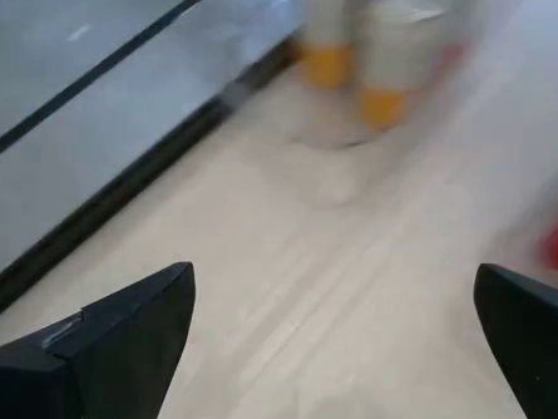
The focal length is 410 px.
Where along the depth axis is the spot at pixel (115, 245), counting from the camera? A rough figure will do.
37 cm.
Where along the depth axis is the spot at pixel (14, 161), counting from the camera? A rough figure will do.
44 cm.
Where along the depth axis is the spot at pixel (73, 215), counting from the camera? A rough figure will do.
37 cm.
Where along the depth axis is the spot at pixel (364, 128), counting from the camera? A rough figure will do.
40 cm.
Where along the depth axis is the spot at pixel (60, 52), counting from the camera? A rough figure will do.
51 cm.
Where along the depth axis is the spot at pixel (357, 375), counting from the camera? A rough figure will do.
30 cm.
